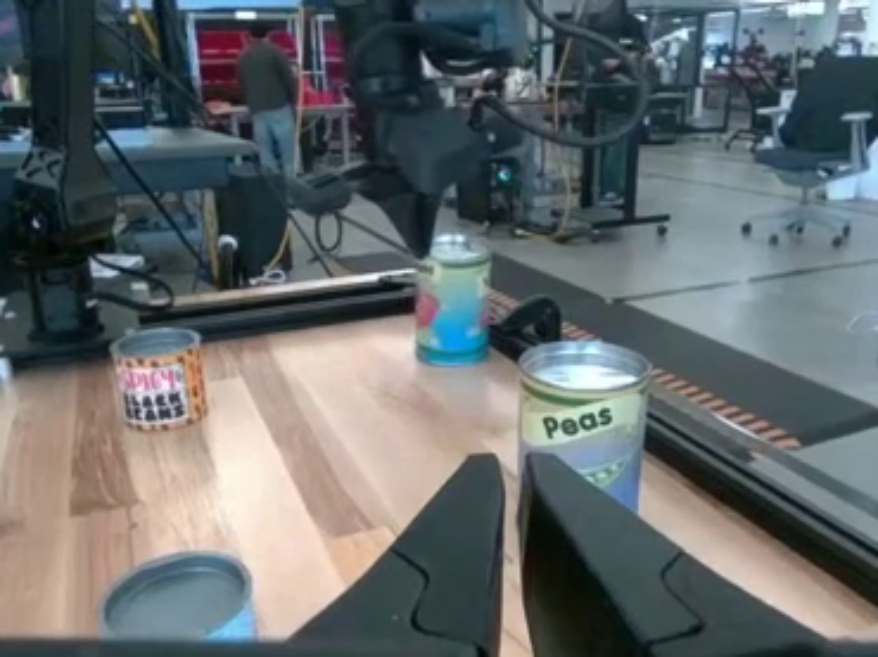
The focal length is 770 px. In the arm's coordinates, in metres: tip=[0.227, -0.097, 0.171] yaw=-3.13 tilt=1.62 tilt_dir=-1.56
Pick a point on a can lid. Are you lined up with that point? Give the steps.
Can lid: pixel (584, 366)
Where the gripper would land if lowered vertically: below the picture
Offset right in the picture ≈ 0.058 m
Offset up in the picture ≈ 0.279 m
Picture right, in the arm's axes = (cos(yaw), sin(yaw)) = (cos(-3.13), sin(-3.13)) = (-1.000, -0.012)
Picture up, in the arm's axes = (-sin(yaw), cos(yaw)) = (0.012, -1.000)
Move = offset right × picture right + offset up × picture up = 0.058 × (-1.000, -0.012) + 0.279 × (0.012, -1.000) = (-0.055, -0.280) m
Goal = tip + move = (0.227, -0.097) + (-0.055, -0.280) = (0.172, -0.377) m
Distance to move = √((-0.055)² + (-0.280)²) = 0.285 m
Lined up (within 0.02 m)? 0.285 ≥ 0.02, so no
